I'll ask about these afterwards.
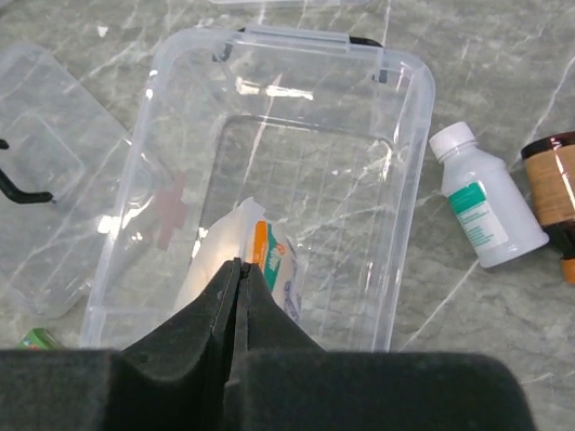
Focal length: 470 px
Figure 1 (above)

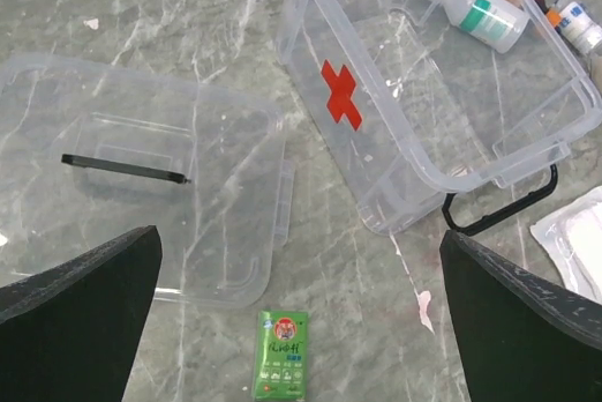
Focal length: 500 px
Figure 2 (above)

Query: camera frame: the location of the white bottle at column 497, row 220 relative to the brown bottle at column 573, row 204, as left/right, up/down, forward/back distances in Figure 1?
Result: Left: 47 millimeters / down: 11 millimeters / forward: 5 millimeters.
